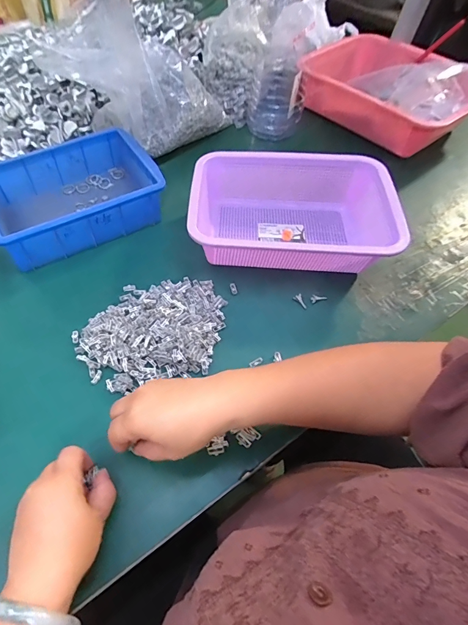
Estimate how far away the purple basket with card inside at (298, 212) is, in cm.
50.1
